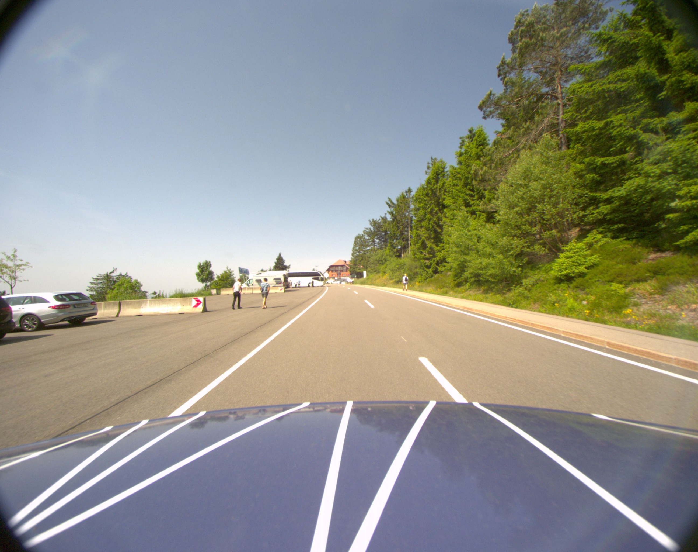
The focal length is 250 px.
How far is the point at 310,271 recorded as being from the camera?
5260 centimetres

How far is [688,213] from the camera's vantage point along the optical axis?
7.22 meters

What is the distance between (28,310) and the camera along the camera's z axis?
9.15 meters

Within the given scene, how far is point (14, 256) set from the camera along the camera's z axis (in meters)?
13.8

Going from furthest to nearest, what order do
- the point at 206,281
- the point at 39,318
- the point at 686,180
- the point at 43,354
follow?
the point at 206,281 → the point at 39,318 → the point at 686,180 → the point at 43,354

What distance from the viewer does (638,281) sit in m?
7.71

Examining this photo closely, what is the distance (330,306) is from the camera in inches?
575

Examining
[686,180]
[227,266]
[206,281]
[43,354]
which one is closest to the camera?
[43,354]

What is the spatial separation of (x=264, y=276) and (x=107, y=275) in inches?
3164

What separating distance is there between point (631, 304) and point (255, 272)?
123 feet

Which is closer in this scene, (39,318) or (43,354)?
(43,354)

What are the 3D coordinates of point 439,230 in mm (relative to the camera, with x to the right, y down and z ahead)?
(10212, -5572, 28149)

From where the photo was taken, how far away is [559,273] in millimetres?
10056

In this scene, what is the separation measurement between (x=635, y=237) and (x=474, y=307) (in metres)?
6.40

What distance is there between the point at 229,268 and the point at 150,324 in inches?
1571

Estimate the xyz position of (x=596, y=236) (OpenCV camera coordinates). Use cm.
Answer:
(1074, -184, 1069)

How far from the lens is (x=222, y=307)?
1615cm

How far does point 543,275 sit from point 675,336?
5927mm

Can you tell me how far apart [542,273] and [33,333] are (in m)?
22.0

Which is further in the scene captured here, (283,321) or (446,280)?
(446,280)

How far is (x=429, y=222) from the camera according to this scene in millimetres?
28256

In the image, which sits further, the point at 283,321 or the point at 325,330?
the point at 283,321

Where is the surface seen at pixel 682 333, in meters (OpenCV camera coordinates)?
(7.88, 1.30, 5.81)
